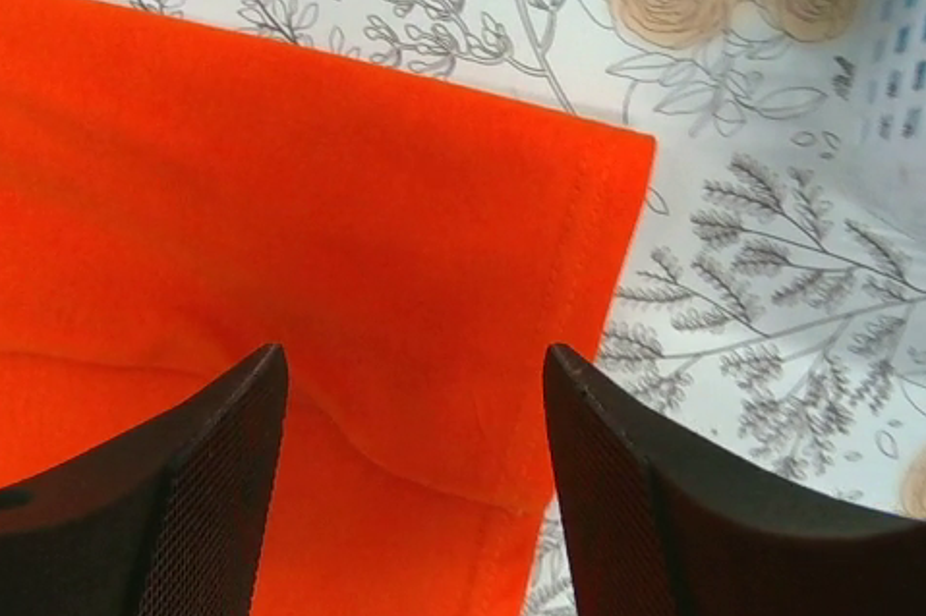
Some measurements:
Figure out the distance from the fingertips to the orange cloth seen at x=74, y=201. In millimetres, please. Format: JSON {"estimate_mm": 104}
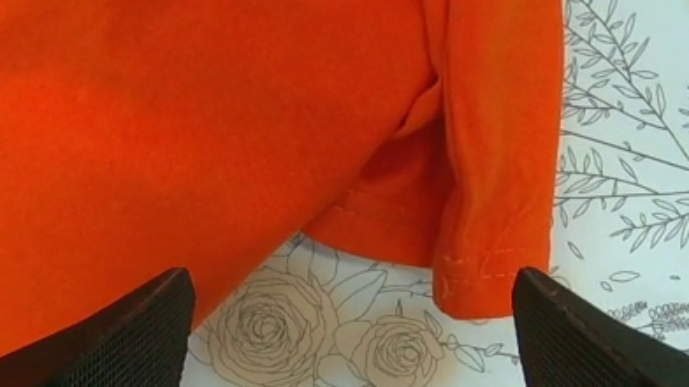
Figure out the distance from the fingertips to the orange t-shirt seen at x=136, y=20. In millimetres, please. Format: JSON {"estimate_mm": 90}
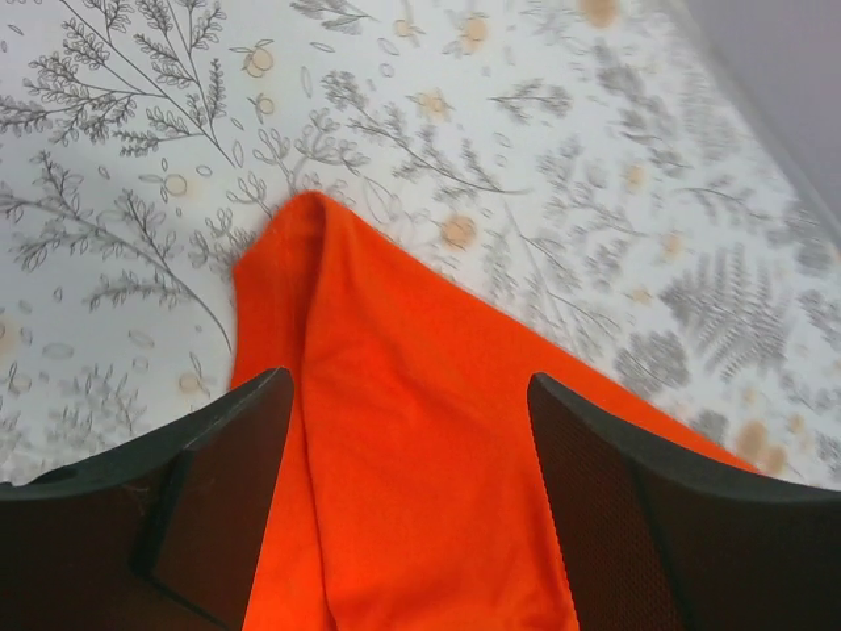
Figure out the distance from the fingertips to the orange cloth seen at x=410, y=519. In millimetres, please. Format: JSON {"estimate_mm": 165}
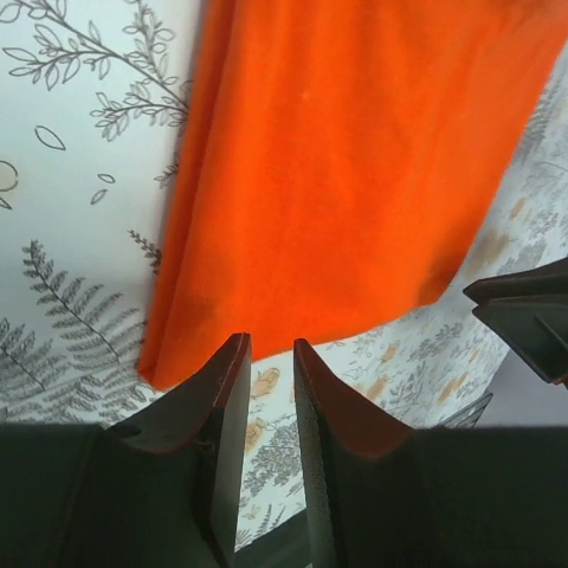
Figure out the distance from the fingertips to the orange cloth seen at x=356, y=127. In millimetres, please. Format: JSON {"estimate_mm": 88}
